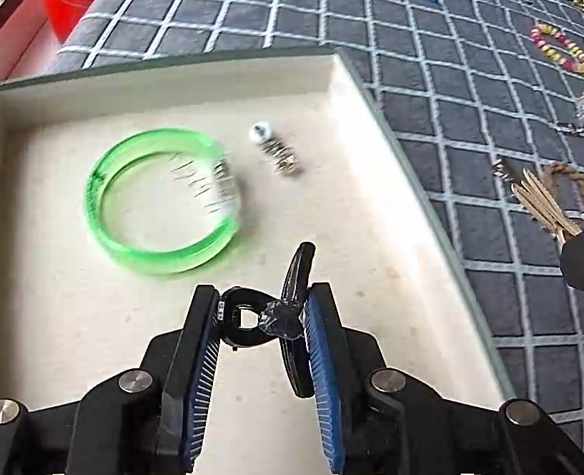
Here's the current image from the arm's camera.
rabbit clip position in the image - not in this picture
the spot at (119, 242) to the white tray at (352, 95) straight line - 0.146 metres
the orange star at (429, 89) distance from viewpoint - no orange star visible
